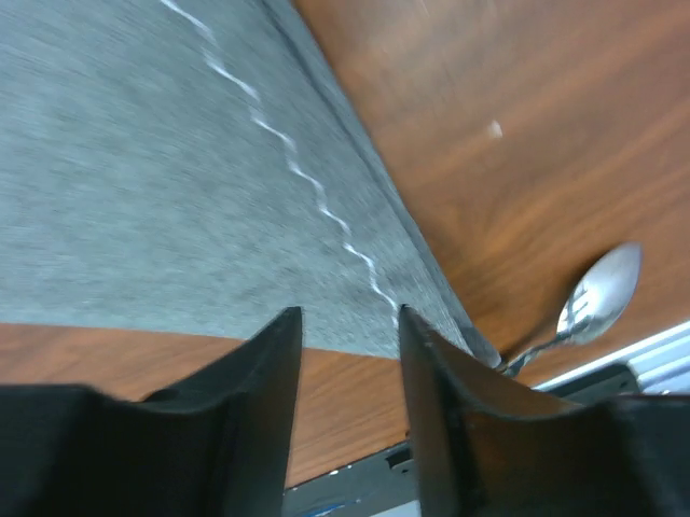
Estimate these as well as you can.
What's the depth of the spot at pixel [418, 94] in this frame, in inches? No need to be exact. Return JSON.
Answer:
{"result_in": 6}
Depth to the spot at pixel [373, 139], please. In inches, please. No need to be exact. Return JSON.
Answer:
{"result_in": 6}
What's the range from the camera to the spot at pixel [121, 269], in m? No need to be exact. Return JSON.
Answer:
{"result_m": 0.18}
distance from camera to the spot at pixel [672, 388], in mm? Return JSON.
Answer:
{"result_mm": 324}
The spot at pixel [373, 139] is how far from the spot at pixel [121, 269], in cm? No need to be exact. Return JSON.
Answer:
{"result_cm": 12}
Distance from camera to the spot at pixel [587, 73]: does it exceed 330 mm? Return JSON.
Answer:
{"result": false}
